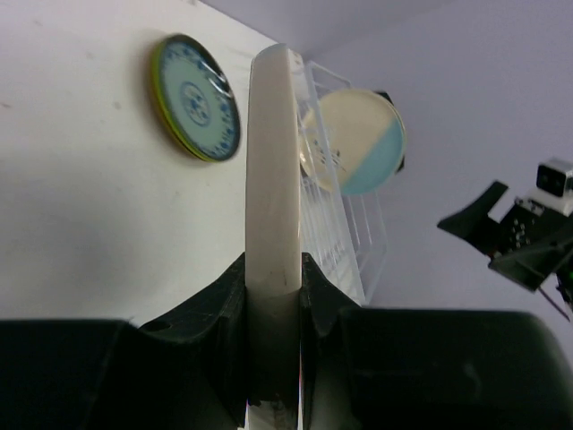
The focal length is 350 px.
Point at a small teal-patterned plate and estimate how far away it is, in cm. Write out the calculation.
Position in the image: (195, 105)
Endpoints: (166, 39), (222, 160)
Span in pixels = √((222 − 166)² + (160 − 39)²) = 133 px
True span ≈ 14.2 cm
Depth = focal length × true span / span in pixels = 350 × 14.2 / 133 = 37.4 cm
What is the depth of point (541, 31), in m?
0.730
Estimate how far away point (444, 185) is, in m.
0.867
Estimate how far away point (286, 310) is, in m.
0.104
